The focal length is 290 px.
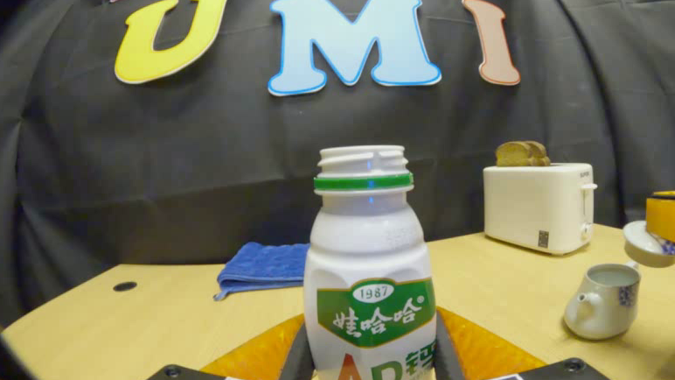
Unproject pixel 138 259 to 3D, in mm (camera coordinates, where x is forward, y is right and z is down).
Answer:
(549, -503, 192)

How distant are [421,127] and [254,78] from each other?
37.1 cm

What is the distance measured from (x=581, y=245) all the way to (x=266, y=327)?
1.788 ft

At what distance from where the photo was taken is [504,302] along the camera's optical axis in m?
0.291

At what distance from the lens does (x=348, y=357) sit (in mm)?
95

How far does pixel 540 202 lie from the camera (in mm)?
397

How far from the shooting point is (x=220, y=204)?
53.9cm

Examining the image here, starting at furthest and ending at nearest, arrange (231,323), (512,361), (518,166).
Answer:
(518,166), (231,323), (512,361)

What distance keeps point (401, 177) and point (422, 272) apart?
0.041 metres

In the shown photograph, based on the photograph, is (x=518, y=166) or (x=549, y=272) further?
(x=518, y=166)

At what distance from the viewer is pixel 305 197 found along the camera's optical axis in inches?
21.61

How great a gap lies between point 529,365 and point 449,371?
0.030 metres

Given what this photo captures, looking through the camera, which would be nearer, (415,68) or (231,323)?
(231,323)

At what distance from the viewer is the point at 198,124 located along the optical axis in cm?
52.1

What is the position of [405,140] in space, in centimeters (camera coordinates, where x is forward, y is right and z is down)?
(56.1, 14.0, -11.7)

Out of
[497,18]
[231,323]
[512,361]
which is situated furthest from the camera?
[497,18]

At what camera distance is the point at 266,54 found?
521 millimetres

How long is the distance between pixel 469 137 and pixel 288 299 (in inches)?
20.92

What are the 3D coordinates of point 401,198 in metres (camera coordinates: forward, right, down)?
(0.102, 0.024, 0.004)

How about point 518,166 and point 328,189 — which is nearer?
point 328,189

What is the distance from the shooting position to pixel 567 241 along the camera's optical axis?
1.164ft

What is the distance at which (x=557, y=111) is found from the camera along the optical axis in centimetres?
60.3

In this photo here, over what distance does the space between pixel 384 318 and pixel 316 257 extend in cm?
3.6
